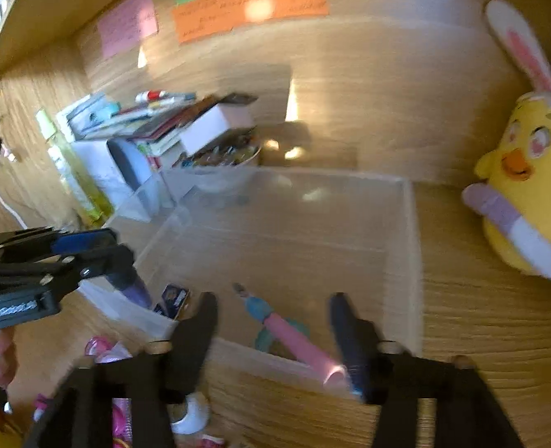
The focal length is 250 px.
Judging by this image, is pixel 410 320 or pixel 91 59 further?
pixel 91 59

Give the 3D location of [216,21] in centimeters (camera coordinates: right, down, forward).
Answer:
(-7.3, -26.0, 24.1)

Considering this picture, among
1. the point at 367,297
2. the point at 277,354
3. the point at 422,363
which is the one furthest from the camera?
the point at 367,297

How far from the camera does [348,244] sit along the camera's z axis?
0.778 feet

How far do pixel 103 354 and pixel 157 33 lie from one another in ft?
1.341

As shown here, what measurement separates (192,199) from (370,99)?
24.4 centimetres

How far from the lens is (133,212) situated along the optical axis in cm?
23.1

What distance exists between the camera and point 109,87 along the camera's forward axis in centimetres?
35.4

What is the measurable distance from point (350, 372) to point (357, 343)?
1.1 centimetres

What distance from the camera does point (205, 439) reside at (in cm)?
11.6

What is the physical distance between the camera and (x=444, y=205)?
26.1 centimetres

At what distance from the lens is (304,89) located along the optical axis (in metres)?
0.279

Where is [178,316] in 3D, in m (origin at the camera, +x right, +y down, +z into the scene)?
(-0.084, 0.079, 0.198)

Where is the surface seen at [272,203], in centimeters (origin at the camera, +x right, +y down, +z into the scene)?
(-0.3, -2.1, 25.1)

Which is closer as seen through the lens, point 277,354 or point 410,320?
point 410,320

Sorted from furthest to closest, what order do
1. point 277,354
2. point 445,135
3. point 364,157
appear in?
point 364,157, point 445,135, point 277,354

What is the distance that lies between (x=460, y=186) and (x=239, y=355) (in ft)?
1.100

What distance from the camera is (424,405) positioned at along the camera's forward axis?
11.9cm

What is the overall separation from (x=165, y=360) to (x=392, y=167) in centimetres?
32.4

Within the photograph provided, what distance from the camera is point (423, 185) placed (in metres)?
0.293

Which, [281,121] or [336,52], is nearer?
[336,52]

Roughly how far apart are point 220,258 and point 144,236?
0.088 meters

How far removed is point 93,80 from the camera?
34.9cm
